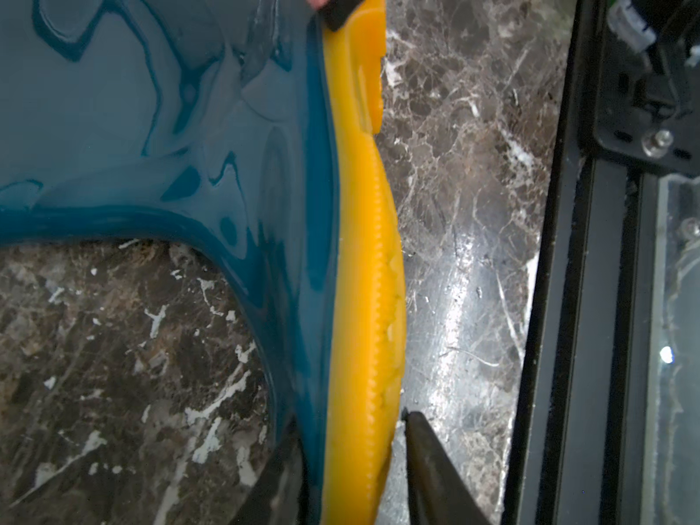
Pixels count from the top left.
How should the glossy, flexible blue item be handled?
Grip it gently by its firmer edge so the soft part isn't stretched or torn.
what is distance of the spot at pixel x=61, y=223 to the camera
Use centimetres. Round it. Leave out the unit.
14
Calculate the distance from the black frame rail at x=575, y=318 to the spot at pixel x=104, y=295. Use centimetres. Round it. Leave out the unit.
25
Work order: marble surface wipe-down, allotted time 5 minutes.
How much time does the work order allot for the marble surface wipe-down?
5 minutes
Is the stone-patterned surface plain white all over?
No, it is mottled brown and grey with pale veins.
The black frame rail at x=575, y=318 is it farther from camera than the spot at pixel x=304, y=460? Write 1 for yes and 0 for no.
1
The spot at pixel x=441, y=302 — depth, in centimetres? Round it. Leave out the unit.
16
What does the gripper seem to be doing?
It seems to be grasping or moving a glossy item by its edge above a stone-patterned surface.
